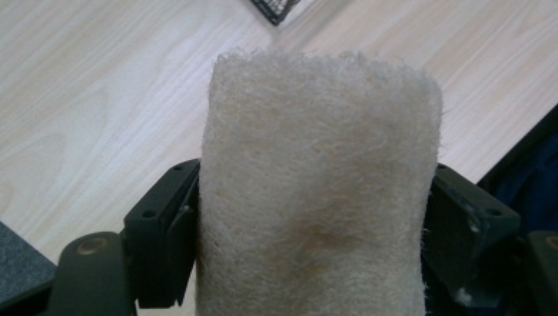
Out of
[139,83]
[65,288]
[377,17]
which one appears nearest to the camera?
[65,288]

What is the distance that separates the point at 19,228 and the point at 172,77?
5.84 inches

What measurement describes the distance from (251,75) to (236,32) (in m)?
0.170

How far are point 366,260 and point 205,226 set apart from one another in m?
0.039

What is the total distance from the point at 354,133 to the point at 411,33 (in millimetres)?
216

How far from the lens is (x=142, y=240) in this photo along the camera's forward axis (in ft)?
0.214

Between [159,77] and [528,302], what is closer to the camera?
[528,302]

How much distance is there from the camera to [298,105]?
6.6 cm

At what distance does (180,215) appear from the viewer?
2.86 inches

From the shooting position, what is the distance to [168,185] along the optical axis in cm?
8.0

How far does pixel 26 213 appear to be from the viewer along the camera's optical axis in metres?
0.211

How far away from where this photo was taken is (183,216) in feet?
0.241

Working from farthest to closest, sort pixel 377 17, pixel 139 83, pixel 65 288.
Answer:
pixel 377 17
pixel 139 83
pixel 65 288

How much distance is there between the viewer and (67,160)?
211 mm

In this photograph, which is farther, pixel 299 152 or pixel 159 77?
pixel 159 77

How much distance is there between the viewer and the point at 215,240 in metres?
0.075

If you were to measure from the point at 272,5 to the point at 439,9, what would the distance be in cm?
13.3

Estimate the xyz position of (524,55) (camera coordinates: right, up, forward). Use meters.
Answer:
(0.205, 0.086, 0.260)

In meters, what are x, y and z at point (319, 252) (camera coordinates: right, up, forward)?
(0.009, -0.021, 0.071)

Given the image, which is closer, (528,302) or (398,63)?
(528,302)

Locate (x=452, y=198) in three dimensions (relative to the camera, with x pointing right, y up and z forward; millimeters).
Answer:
(43, -10, 77)

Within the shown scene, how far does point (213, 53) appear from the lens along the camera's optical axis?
8.61 inches

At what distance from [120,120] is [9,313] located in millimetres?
176
